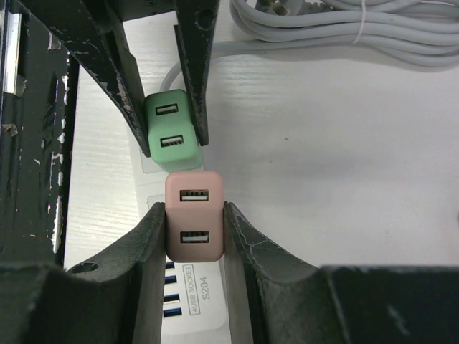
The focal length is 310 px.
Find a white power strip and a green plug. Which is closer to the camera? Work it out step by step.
White power strip: pixel (194, 314), depth ≈ 21.0 cm
Green plug: pixel (176, 150), depth ≈ 16.6 cm
Depths: 16.6 < 21.0
Closer to the camera: green plug
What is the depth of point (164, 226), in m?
0.12
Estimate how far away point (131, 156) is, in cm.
25.0
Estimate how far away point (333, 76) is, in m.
0.23
